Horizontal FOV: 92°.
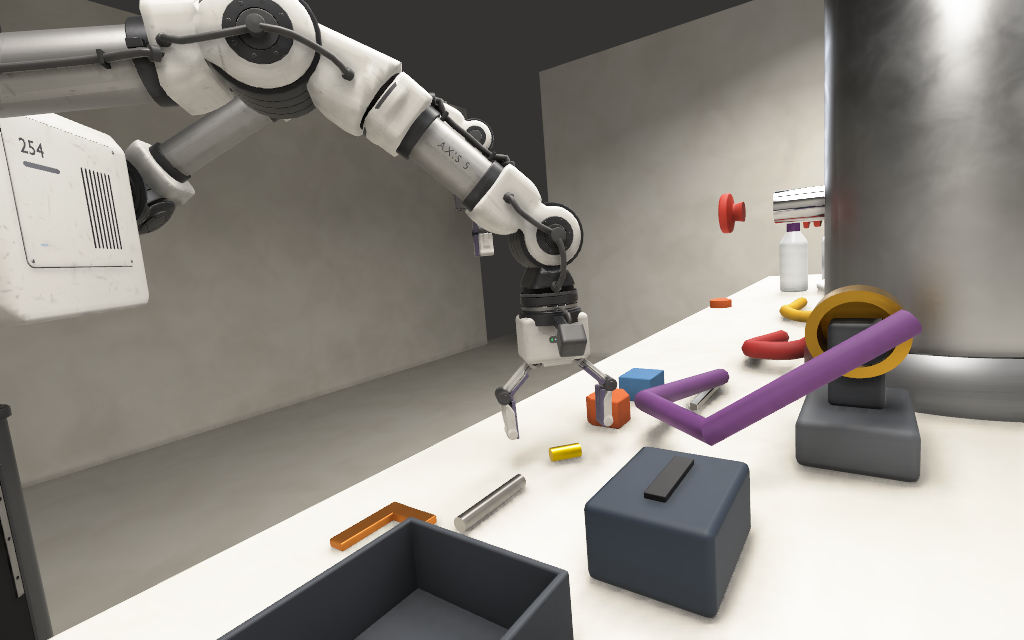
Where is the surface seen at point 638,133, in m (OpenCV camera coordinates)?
(1.129, -1.665, 4.436)

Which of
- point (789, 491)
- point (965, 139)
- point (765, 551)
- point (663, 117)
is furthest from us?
point (663, 117)

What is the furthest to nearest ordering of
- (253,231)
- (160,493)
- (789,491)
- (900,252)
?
(253,231), (160,493), (900,252), (789,491)

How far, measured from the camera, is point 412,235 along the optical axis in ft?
17.194

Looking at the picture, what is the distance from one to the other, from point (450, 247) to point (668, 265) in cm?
248.0

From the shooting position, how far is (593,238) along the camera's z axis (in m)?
4.844

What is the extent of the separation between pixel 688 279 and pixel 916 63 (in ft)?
12.877

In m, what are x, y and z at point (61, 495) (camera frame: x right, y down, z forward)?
(-2.444, 0.952, 2.697)

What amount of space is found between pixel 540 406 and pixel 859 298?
0.443 m

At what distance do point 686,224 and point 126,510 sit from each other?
4276mm

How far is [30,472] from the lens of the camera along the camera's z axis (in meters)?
2.867

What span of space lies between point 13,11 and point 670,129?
4420 mm

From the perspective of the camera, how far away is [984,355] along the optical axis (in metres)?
0.599

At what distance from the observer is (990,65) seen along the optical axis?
0.559 m

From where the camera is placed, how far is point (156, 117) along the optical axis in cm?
335.6

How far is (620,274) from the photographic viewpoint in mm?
4740

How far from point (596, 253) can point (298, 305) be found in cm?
275.9

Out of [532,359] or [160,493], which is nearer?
[532,359]

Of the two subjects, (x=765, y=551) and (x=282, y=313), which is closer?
(x=765, y=551)

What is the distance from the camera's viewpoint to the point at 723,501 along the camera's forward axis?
1.119 ft

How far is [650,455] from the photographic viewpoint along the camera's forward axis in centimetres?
42.4

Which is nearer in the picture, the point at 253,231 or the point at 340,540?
the point at 340,540

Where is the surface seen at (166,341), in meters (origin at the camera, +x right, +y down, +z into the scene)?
(-2.374, 0.148, 3.416)
